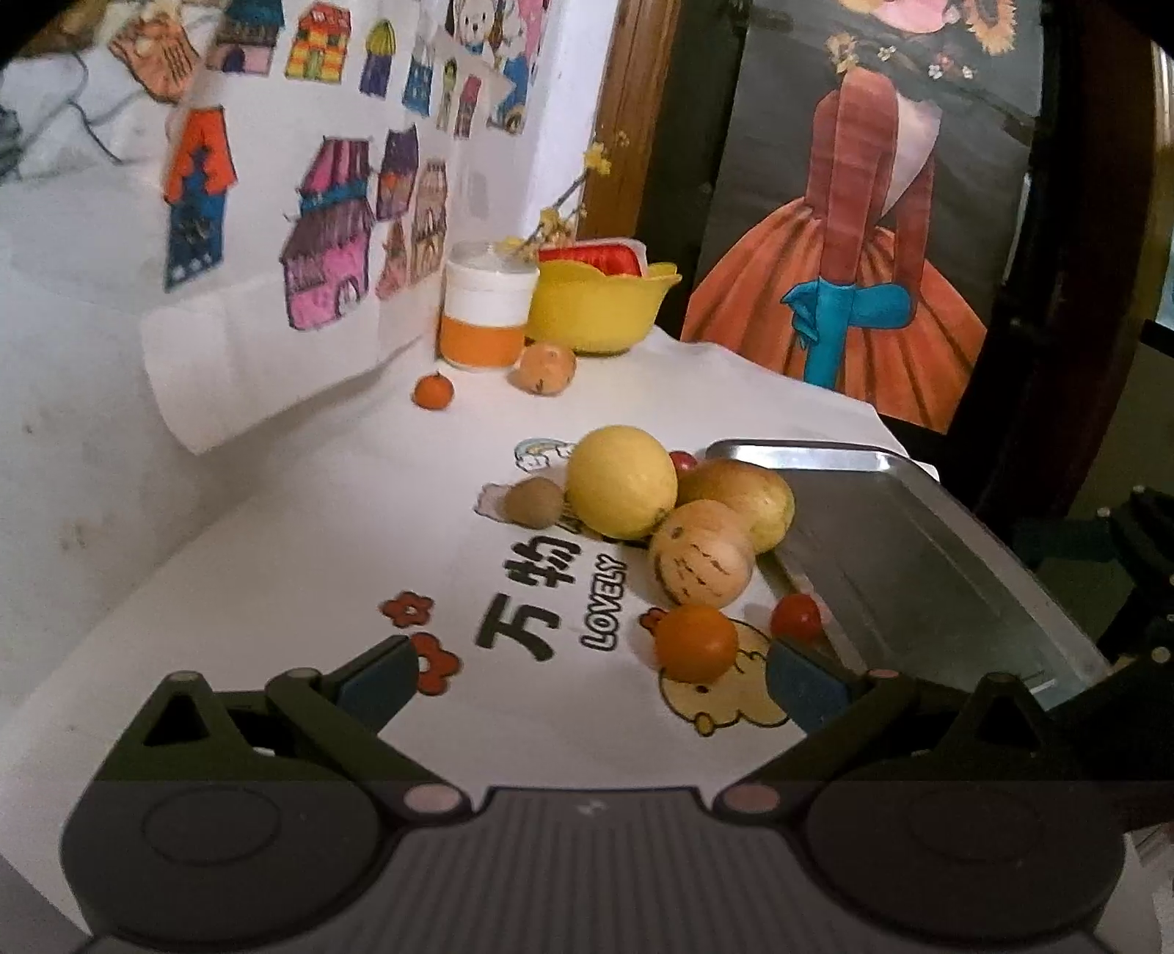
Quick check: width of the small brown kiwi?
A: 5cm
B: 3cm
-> B: 3cm
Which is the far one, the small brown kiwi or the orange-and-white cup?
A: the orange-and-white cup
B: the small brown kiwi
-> A: the orange-and-white cup
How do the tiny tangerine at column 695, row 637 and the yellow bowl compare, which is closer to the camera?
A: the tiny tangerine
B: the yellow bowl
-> A: the tiny tangerine
